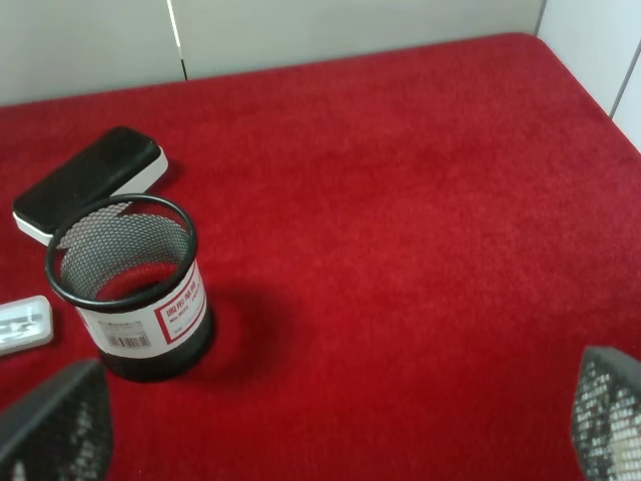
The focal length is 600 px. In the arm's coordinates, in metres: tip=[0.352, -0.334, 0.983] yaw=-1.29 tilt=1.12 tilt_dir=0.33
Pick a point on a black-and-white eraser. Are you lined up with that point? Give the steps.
Black-and-white eraser: pixel (91, 180)
Spot straight below the gripper: below the picture
Gap right in the picture ≈ -0.213 m
Gap up in the picture ≈ 0.313 m
Picture right, in the arm's axes = (cos(yaw), sin(yaw)) = (cos(-1.29), sin(-1.29)) = (0.277, -0.961)
Picture up, in the arm's axes = (-sin(yaw), cos(yaw)) = (0.961, 0.277)
Move = gap right × picture right + gap up × picture up = -0.213 × (0.277, -0.961) + 0.313 × (0.961, 0.277) = (0.242, 0.291) m
Target = tip + move = (0.352, -0.334) + (0.242, 0.291) = (0.594, -0.043) m
Length of the move = √(0.242² + 0.291²) = 0.378 m
Lined up (within 0.02 m)? 0.378 ≥ 0.02, so no
